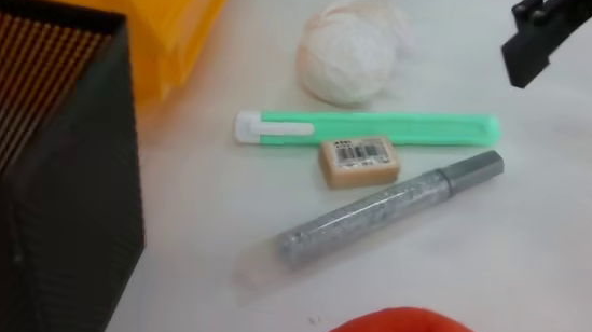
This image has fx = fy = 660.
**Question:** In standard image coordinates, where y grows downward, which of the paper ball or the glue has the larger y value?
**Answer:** The glue

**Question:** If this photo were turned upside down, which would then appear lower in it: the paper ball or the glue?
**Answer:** The paper ball

